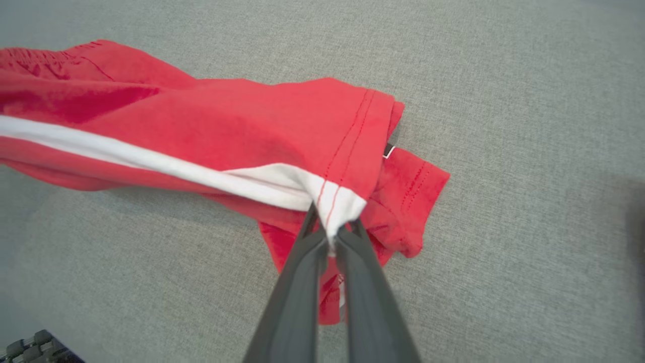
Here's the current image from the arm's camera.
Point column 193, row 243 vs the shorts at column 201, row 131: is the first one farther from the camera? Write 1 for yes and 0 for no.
1

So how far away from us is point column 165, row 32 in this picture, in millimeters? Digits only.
262

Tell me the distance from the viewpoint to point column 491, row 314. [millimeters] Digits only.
143

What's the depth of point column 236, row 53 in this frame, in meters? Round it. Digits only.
0.23

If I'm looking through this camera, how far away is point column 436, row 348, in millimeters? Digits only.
142

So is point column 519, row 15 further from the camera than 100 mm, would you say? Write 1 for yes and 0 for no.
1

